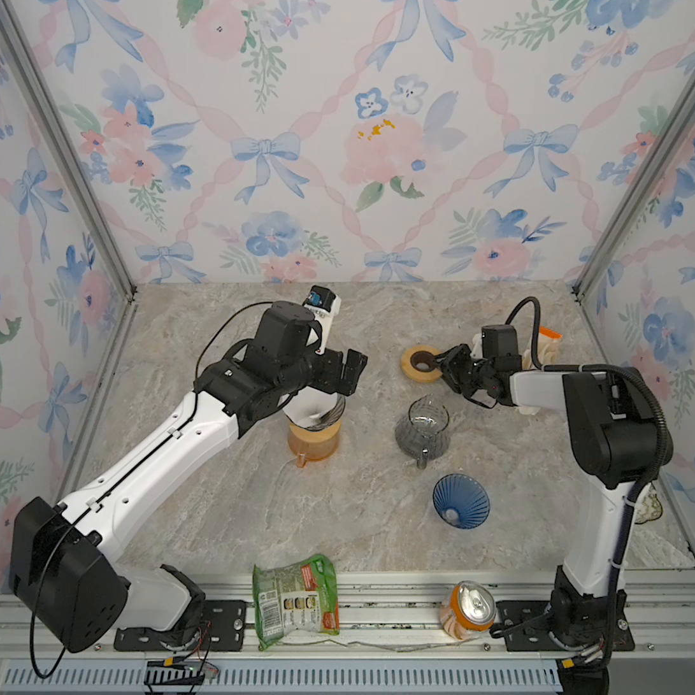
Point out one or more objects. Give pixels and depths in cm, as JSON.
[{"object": "blue glass dripper cone", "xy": [461, 502], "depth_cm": 84.7}, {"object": "green snack bag", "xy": [299, 597], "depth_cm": 75.1}, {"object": "grey glass carafe", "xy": [423, 435], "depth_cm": 88.1}, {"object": "orange soda can", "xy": [468, 599], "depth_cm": 68.4}, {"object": "orange glass carafe", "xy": [306, 445], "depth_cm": 87.9}]
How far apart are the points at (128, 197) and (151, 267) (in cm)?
20.9
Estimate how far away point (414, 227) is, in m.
1.132
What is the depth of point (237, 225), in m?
1.121
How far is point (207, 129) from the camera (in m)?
0.951
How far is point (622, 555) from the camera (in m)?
0.609
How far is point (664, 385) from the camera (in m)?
0.975
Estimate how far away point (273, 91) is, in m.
0.897
